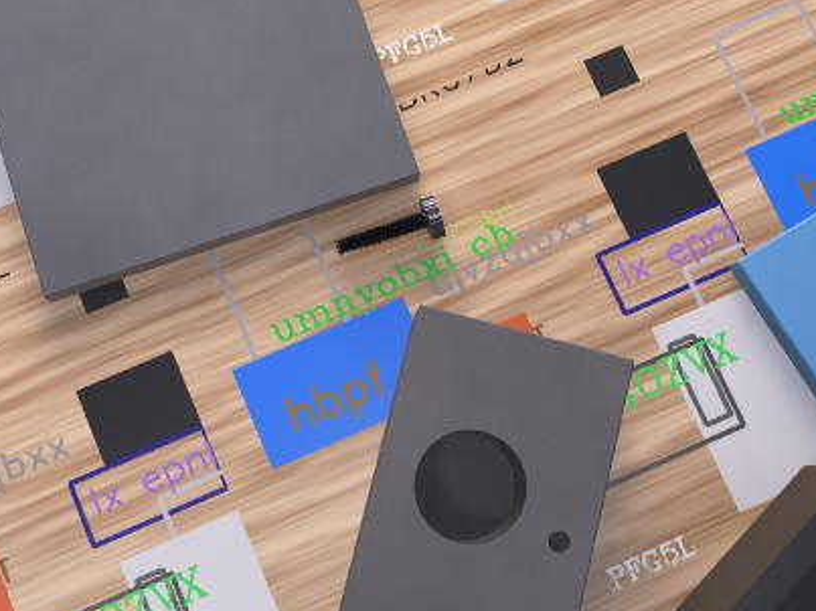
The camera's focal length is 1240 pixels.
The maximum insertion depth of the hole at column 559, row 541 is 0.5 centimetres.
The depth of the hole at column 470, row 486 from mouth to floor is 1.9 centimetres.
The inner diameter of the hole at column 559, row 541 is 0.5 centimetres.
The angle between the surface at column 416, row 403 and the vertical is 90°.
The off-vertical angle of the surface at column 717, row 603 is 0°.
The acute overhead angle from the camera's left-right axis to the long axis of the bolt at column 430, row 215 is 19°.
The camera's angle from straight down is 8°.
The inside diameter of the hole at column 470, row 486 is 2.6 centimetres.
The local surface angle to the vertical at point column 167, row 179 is 90°.
